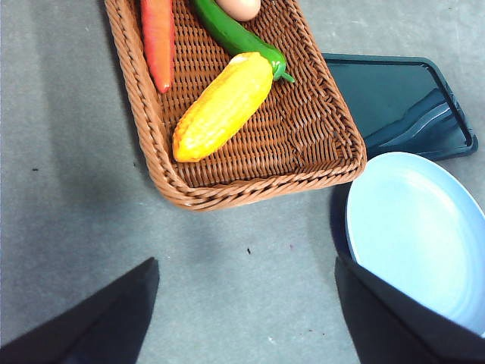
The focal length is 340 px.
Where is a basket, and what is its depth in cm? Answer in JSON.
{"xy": [300, 143], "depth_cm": 35.3}
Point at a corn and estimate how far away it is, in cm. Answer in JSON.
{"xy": [235, 95], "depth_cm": 29.8}
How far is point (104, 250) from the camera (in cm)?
26.5
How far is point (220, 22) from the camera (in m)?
0.359
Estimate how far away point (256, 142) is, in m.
0.345
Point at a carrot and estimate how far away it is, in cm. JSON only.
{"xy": [157, 15], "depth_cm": 31.3}
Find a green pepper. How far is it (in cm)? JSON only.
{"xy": [236, 39], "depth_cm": 35.6}
